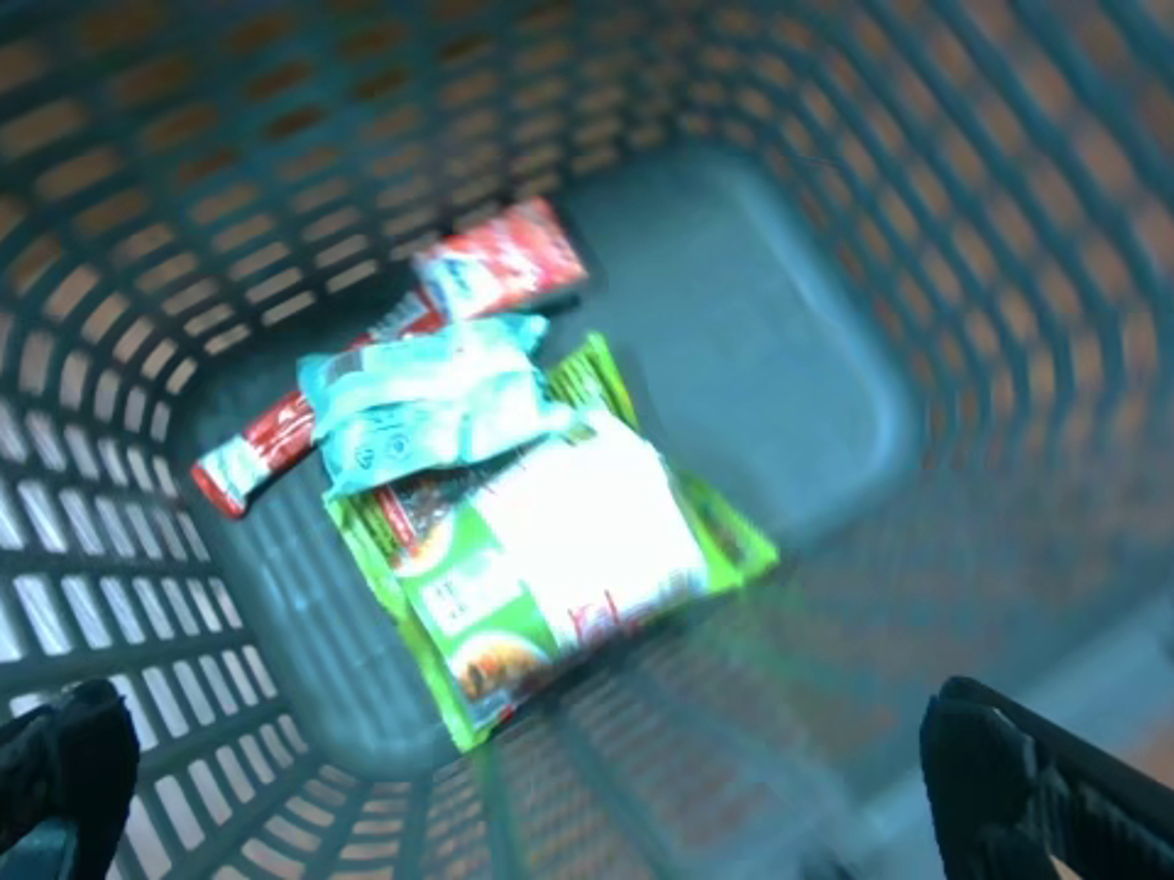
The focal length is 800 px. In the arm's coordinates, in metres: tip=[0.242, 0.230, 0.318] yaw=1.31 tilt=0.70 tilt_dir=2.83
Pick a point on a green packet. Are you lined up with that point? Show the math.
Green packet: at (517, 585)
Spot straight below the gripper: (503, 665)
Error right in the picture: about 0.004 m
Error up in the picture: about 0.030 m
Picture right, in the arm's axes = (cos(yaw), sin(yaw)) = (cos(1.31), sin(1.31)) = (0.258, 0.966)
Picture up, in the arm's axes = (-sin(yaw), cos(yaw)) = (-0.966, 0.258)
Move = error right * picture right + error up * picture up = 0.004 * (0.258, 0.966) + 0.030 * (-0.966, 0.258) = (-0.028, 0.012) m
Target = tip + move = (0.242, 0.230) + (-0.028, 0.012) = (0.214, 0.242) m
Distance to move = sqrt((-0.028)^2 + 0.012^2) = 0.030 m
Lined up (within 0.02 m)? 0.030 >= 0.02, so no
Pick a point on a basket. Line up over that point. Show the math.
Basket: at (935, 211)
Spot straight below the gripper: (503, 665)
Error right in the picture: about 0.190 m
Error up in the picture: about 0.199 m
Picture right, in the arm's axes = (cos(yaw), sin(yaw)) = (cos(1.31), sin(1.31)) = (0.258, 0.966)
Picture up, in the arm's axes = (-sin(yaw), cos(yaw)) = (-0.966, 0.258)
Move = error right * picture right + error up * picture up = 0.190 * (0.258, 0.966) + 0.199 * (-0.966, 0.258) = (-0.143, 0.235) m
Target = tip + move = (0.242, 0.230) + (-0.143, 0.235) = (0.099, 0.465) m
Distance to move = sqrt((-0.143)^2 + 0.235^2) = 0.275 m
Already lined up (within 0.02 m)? 0.275 >= 0.02, so no
